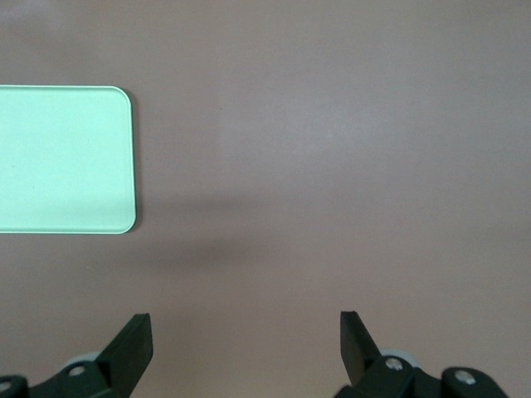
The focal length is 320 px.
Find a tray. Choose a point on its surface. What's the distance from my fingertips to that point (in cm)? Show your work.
Where the fingertips would meet: pixel (246, 317), depth ≈ 16.4 cm
Tray: pixel (67, 169), depth ≈ 58.4 cm
Forward = object depth - fingertip depth = 58.4 - 16.4 = 42.0 cm
Right of the fingertips ≈ -35.6 cm
Down from the fingertips ≈ -11.6 cm
Distance = √(forward² + right² + down²) = √(42.0² + (-35.6)² + (-11.6)²) = 56.3 cm
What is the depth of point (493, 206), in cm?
59.2
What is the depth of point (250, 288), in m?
0.614
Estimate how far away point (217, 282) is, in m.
0.613
